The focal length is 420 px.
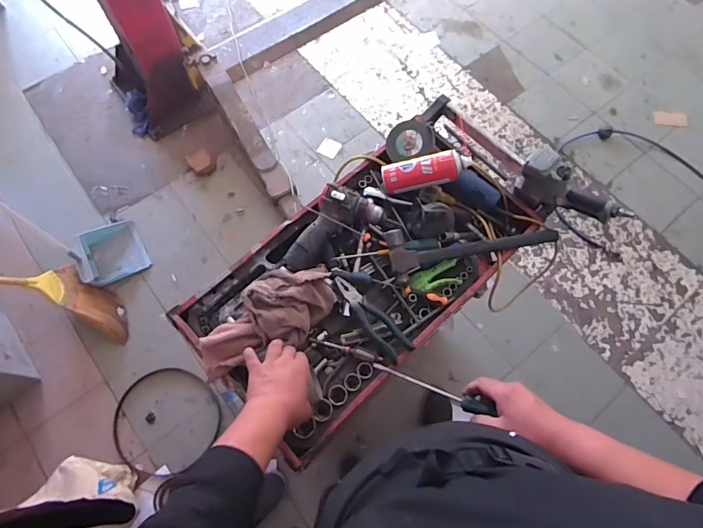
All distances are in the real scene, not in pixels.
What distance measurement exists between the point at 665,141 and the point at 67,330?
2.857 m

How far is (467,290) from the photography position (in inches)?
33.53

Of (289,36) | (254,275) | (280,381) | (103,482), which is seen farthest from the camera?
(289,36)

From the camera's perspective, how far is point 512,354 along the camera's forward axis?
1.609m

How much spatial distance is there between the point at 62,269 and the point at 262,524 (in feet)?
3.855

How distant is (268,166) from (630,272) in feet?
5.122

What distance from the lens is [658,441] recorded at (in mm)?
1505

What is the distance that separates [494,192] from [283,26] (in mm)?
1756

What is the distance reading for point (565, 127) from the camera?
6.700ft

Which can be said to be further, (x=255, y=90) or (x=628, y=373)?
(x=255, y=90)

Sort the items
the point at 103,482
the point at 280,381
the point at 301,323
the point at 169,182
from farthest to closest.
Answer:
the point at 169,182, the point at 103,482, the point at 301,323, the point at 280,381

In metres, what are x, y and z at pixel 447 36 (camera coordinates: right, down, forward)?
(0.515, -1.214, 2.242)

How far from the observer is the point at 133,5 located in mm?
1533

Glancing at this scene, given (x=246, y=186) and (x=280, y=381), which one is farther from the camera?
(x=246, y=186)

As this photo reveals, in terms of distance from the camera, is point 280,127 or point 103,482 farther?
point 280,127

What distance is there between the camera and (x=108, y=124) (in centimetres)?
194.7

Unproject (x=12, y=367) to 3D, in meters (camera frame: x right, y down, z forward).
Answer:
(-1.164, 0.355, 1.441)

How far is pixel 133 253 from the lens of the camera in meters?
1.720

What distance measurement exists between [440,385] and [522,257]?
0.648 meters

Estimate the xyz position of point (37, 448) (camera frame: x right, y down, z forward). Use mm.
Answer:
(-1077, 631, 1438)

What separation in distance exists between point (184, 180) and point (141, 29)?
583 mm

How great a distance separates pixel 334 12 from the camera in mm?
2185

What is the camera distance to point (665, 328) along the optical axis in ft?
5.475
